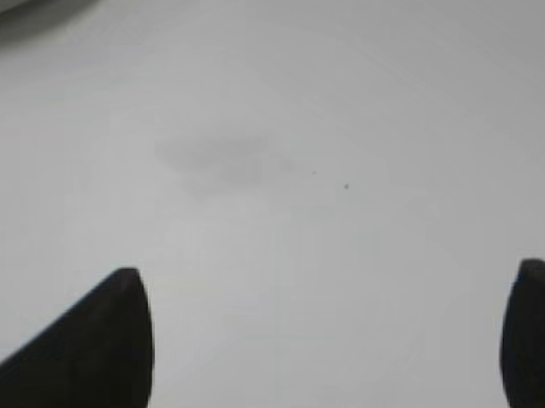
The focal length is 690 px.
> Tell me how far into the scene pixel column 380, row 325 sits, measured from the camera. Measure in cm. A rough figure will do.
30 centimeters.
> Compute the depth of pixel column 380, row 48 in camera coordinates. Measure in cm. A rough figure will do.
35 centimeters.
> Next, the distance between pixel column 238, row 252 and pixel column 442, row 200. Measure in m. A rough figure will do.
0.10 meters.
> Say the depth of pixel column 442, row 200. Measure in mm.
316 millimeters.
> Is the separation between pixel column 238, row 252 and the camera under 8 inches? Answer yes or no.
No.
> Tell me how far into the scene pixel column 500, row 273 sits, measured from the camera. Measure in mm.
301 millimeters.
